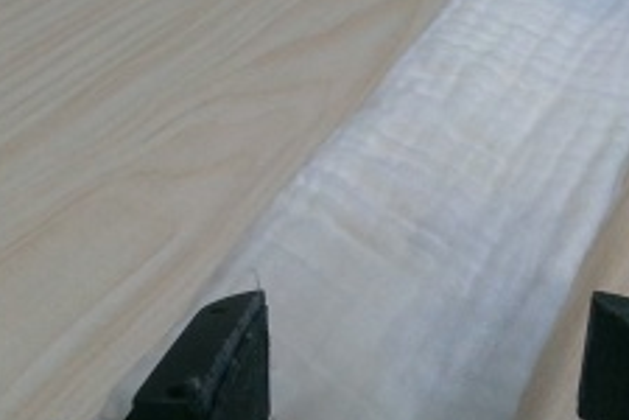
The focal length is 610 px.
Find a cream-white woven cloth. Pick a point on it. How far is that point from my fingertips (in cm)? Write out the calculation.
Where the fingertips would meet: at (426, 340), depth ≈ 11.4 cm
Cream-white woven cloth: at (412, 250), depth ≈ 16.2 cm
Ahead = object depth - fingertip depth = 16.2 - 11.4 = 4.8 cm
Right of the fingertips ≈ 0.0 cm
Down from the fingertips ≈ -2.1 cm
Distance = √(ahead² + right² + down²) = √(4.8² + 0.0² + (-2.1)²) = 5.2 cm
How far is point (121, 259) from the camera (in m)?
0.16
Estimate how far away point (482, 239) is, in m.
0.17
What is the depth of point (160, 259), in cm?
15.7
